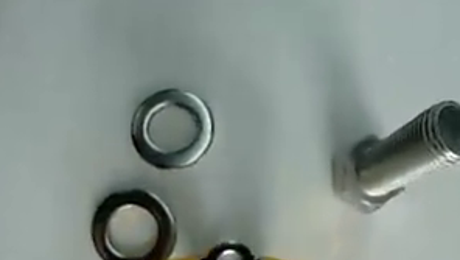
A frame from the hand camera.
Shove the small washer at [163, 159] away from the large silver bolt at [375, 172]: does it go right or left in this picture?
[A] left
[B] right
[A]
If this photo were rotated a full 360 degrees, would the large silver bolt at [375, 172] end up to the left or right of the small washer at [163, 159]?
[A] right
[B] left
[A]
